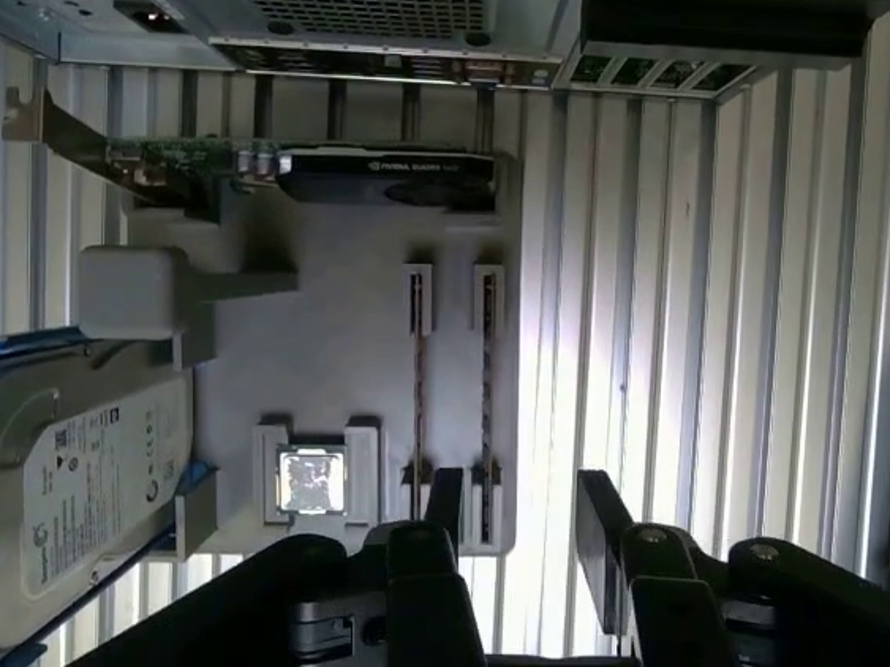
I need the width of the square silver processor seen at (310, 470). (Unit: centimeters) 3.4 cm
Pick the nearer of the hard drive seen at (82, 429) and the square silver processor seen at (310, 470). The hard drive
